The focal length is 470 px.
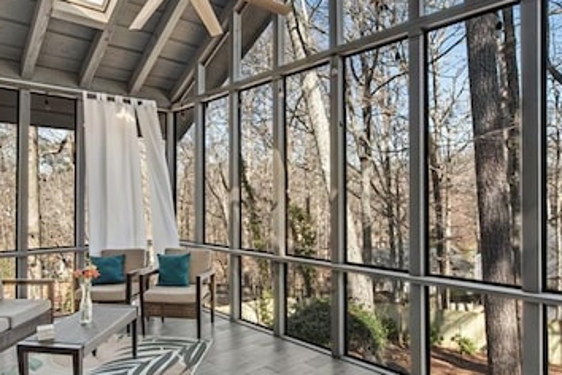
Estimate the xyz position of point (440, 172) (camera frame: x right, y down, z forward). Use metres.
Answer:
(1.24, -0.12, 3.97)

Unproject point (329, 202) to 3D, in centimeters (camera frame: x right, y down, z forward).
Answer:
(45, 15, 475)

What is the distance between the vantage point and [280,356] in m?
4.47

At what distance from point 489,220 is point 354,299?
144 centimetres

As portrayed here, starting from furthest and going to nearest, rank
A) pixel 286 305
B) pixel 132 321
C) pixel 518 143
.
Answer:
pixel 286 305, pixel 132 321, pixel 518 143

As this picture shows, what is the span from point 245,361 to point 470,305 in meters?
1.93

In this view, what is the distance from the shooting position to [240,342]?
4847mm

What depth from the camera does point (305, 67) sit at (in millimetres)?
4871

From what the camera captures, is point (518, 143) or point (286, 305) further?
point (286, 305)

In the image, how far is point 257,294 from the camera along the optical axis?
5573mm

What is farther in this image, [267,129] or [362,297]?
[267,129]

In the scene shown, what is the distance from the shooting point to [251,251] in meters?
5.57

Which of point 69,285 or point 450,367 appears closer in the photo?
point 450,367

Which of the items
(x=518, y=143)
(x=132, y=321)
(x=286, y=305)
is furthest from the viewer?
(x=286, y=305)

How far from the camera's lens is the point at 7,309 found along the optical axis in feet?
13.7

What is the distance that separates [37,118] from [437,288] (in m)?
4.84

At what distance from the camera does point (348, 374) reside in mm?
4126

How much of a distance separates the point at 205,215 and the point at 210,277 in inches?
48.0

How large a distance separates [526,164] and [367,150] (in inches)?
54.9

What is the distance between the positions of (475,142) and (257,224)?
263 centimetres

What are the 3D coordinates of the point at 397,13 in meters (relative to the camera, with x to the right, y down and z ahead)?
(0.97, -1.50, 4.23)

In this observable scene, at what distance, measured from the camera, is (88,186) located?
226 inches

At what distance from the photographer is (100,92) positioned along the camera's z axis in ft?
19.5
